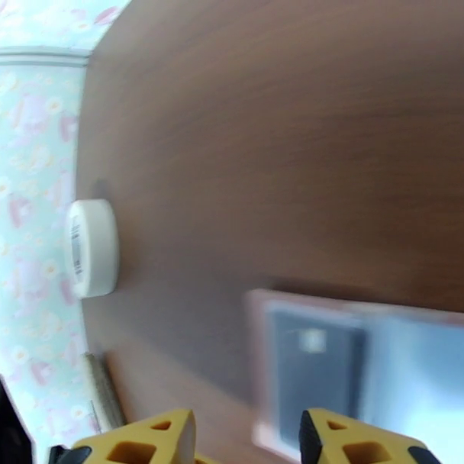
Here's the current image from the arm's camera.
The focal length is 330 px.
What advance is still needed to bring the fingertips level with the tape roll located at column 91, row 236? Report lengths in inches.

8.8

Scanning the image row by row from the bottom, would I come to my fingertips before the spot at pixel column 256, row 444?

no

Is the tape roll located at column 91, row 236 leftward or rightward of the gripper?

left

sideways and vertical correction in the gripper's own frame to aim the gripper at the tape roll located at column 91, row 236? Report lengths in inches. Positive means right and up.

-7.1, -1.5

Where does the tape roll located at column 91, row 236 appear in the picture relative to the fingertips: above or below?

above

